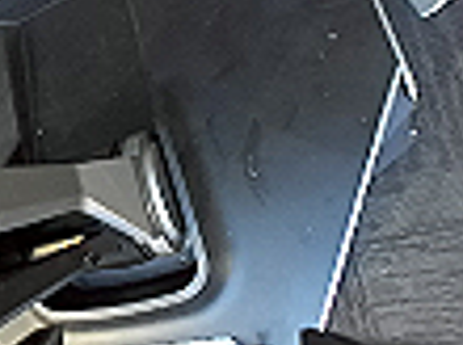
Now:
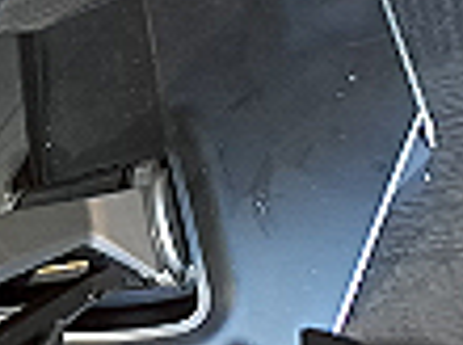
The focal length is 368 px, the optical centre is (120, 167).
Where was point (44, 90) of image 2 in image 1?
[31, 78]
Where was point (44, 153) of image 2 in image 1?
[35, 141]
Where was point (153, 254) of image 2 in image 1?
[149, 224]
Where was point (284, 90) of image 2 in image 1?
[266, 55]
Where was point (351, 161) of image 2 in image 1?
[337, 119]
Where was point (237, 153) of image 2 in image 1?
[225, 121]
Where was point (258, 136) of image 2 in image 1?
[245, 103]
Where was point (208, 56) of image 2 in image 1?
[190, 29]
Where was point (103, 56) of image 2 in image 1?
[87, 40]
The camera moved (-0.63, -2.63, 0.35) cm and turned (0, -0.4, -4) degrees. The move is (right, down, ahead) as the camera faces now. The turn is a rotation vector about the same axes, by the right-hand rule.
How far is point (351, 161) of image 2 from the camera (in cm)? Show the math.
In image 1: (337, 119)
Lens distortion: small
Corrected for the turn = (337, 119) rotated by (0, 0.4, 4) degrees = (343, 134)
Shift in y = 134 - 161 = -27 px
Pixels from centre = 134 - 167 = -33 px
Depth = (focal length · move down - pixels from centre · move ahead) / shift = (368 · (-2.63) - (-33) · 0.35) / (-27) = (-967.84 - (-11.55)) / (-27) = -956.29 / (-27) = 35.4 cm
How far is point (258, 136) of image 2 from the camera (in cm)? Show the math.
In image 1: (245, 103)
Lens distortion: small
Corrected for the turn = (245, 103) rotated by (0, 0.4, 4) degrees = (252, 112)
Shift in y = 112 - 136 = -24 px
Pixels from centre = 112 - 167 = -55 px
Depth = (focal length · move down - pixels from centre · move ahead) / shift = (368 · (-2.63) - (-55) · 0.35) / (-24) = (-967.84 - (-19.25)) / (-24) = -948.59 / (-24) = 39.5 cm
